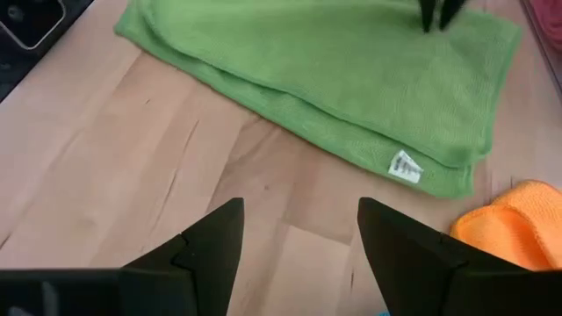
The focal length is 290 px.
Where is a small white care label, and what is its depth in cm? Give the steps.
Pixel: (405, 169)
Edge pixels: (393, 160), (422, 172)
Size in pixels = √((422 - 393)² + (172 - 160)²) = 31 px
True size ≈ 2.3 cm
Depth = focal length × true size / size in pixels = 290 × 2.3 / 31 = 21.5 cm
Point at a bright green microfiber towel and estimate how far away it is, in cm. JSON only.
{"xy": [381, 89], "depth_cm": 23.2}
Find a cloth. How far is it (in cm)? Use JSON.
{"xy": [512, 228], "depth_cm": 18.7}
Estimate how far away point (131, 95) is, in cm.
19.7
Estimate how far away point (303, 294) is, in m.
0.165
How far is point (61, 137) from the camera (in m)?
0.179
